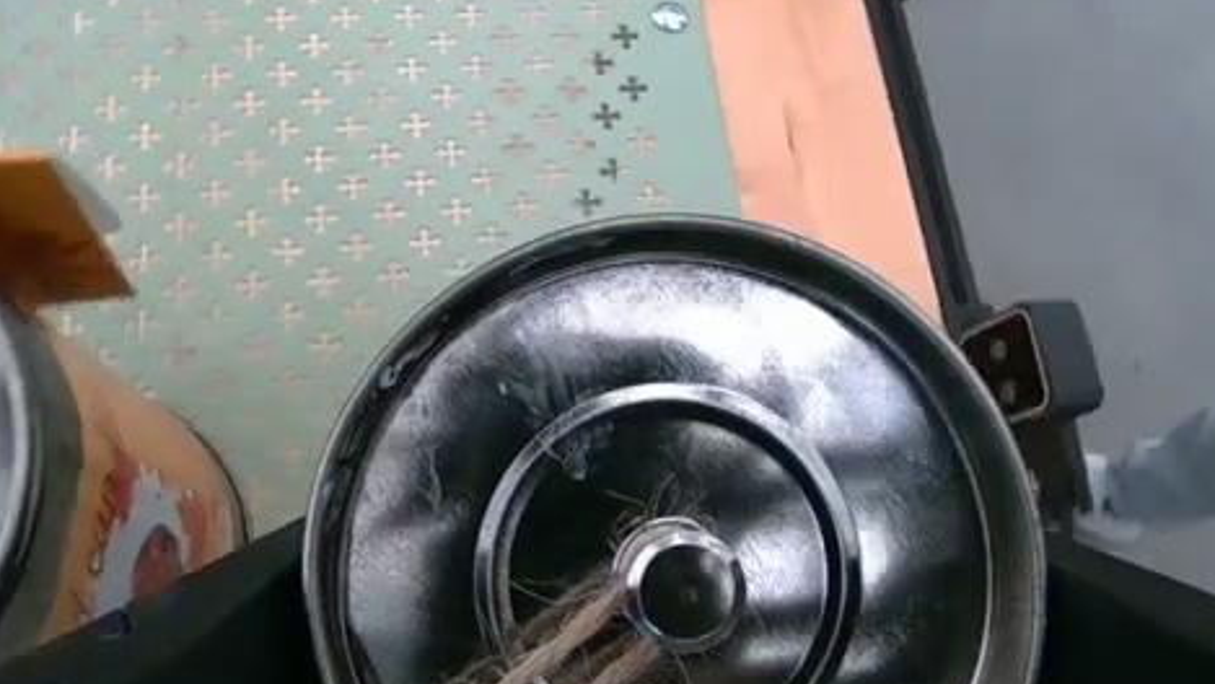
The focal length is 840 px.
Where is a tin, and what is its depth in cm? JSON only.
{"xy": [674, 410], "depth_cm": 9.1}
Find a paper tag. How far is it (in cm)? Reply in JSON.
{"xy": [9, 205], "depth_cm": 12.0}
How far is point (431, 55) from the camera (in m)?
0.220
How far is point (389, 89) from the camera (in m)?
0.216
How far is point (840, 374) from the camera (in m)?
0.091
